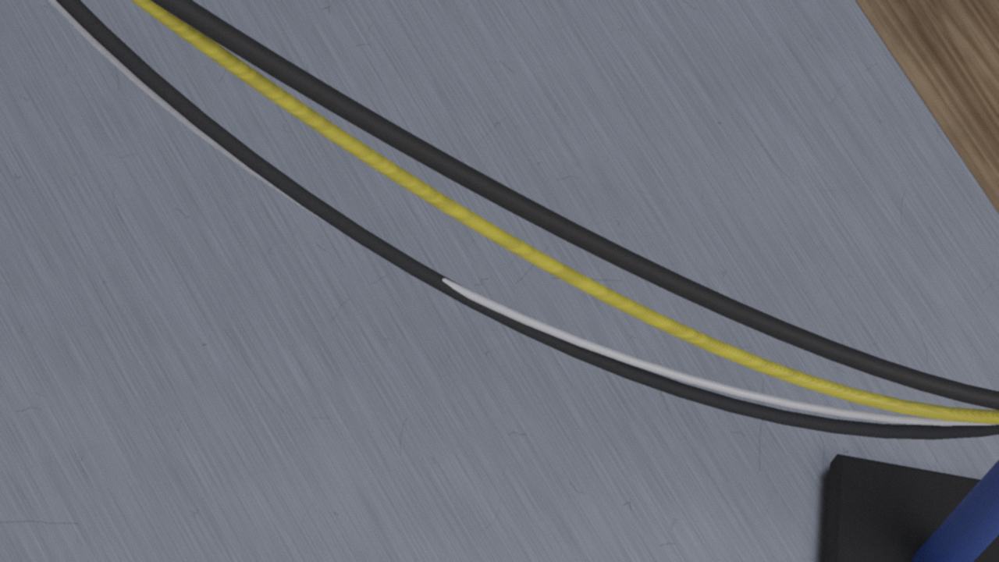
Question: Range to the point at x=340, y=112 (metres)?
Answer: 1.08m.

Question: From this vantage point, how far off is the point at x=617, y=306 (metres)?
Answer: 1.19m.

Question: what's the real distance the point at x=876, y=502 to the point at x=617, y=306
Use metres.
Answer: 0.26m.

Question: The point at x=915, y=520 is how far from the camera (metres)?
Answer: 1.39m.

